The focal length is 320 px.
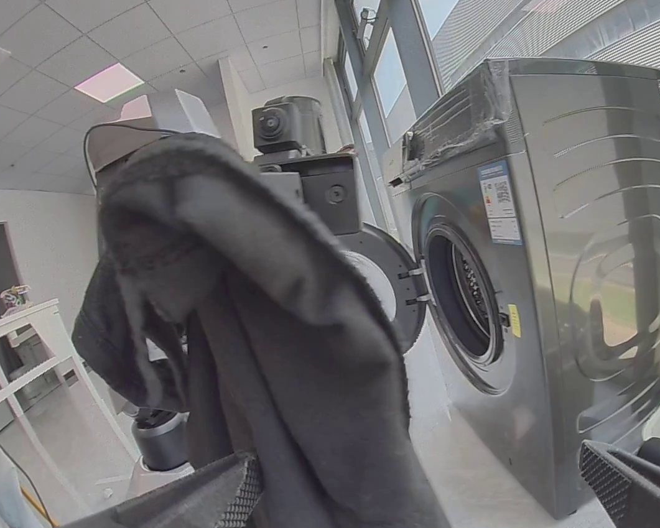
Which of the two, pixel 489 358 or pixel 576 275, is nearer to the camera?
pixel 576 275

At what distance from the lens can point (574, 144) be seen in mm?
353

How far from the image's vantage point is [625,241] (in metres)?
0.374

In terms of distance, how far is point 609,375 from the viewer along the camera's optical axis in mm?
405

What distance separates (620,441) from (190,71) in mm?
5175

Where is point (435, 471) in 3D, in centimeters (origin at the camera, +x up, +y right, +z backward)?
(-59.7, 26.9, -77.9)

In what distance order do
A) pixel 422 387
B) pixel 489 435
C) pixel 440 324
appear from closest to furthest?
pixel 489 435 < pixel 440 324 < pixel 422 387

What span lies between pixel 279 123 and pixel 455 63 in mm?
1666

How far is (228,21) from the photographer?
3159mm

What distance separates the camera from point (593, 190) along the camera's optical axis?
36.2 centimetres

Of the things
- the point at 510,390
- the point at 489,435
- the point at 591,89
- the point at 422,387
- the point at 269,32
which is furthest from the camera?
the point at 269,32

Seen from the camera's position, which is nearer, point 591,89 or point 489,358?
point 591,89

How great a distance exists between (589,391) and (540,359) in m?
0.144

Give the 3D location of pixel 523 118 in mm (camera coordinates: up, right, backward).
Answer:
(198, 238, -348)

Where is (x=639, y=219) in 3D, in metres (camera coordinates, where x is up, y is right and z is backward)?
(0.088, 0.500, -0.371)

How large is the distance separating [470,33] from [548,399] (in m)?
1.535

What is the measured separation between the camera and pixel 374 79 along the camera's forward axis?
10.844ft

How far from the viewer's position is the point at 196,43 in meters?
3.378

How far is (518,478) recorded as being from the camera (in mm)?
599

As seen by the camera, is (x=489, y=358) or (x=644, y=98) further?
(x=489, y=358)

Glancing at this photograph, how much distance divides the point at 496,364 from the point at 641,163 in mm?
475

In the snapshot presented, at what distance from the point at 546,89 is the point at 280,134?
1.229 feet

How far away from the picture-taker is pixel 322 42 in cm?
408.4
